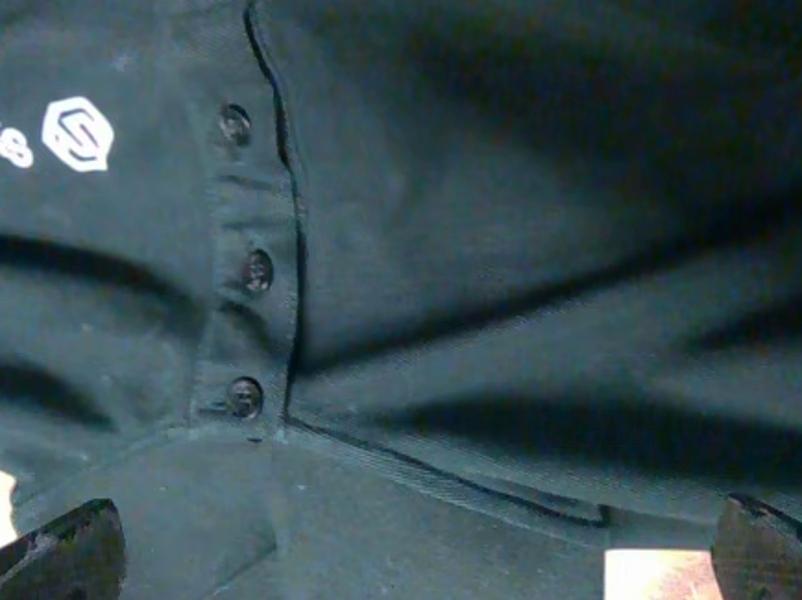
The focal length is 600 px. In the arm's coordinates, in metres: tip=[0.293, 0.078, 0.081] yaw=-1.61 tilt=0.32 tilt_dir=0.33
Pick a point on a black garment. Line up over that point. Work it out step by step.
Black garment: at (618, 218)
Spot straight below the gripper: (447, 410)
Error right in the image: about 0.046 m
Error up in the image: about 0.055 m
Image right, in the arm's axes = (cos(yaw), sin(yaw)) = (cos(-1.61), sin(-1.61)) = (-0.039, -0.999)
Image up, in the arm's axes = (-sin(yaw), cos(yaw)) = (0.999, -0.039)
Move = error right * image right + error up * image up = 0.046 * (-0.039, -0.999) + 0.055 * (0.999, -0.039) = (0.053, -0.048) m
Target = tip + move = (0.293, 0.078) + (0.053, -0.048) = (0.346, 0.030) m
Distance to move = sqrt(0.053^2 + (-0.048)^2) = 0.072 m
Lined up already (within 0.02 m)? 0.072 >= 0.02, so no
